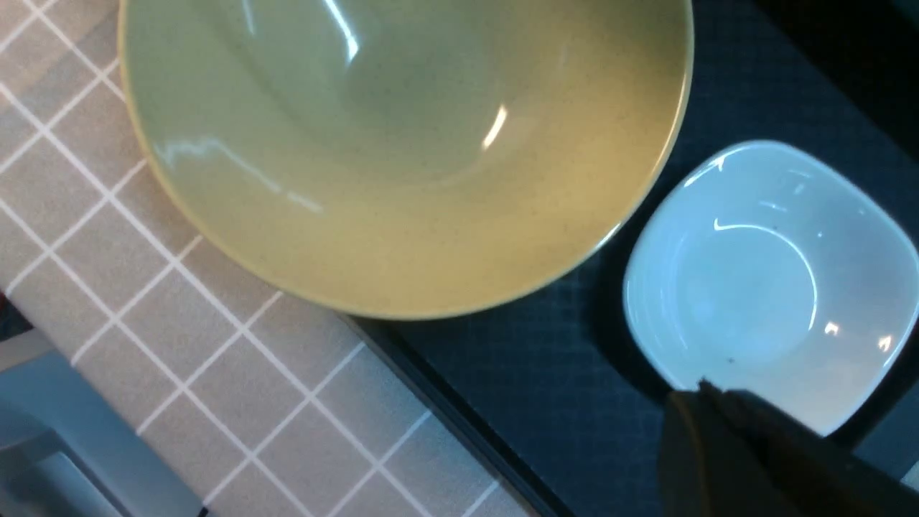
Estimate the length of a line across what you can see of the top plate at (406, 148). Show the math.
Real span: about 19.5 cm
Opposite edges: (150, 159), (665, 159)
Span in the image = 665 - 150 = 515 px
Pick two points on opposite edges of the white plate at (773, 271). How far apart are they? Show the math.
Real span: about 12.6 cm
Opposite edges: (659, 206), (882, 377)
Span in the image = sqrt((882 - 659)^2 + (377 - 206)^2) = 281 px
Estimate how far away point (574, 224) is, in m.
0.260
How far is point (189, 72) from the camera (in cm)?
27.4
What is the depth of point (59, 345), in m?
0.323
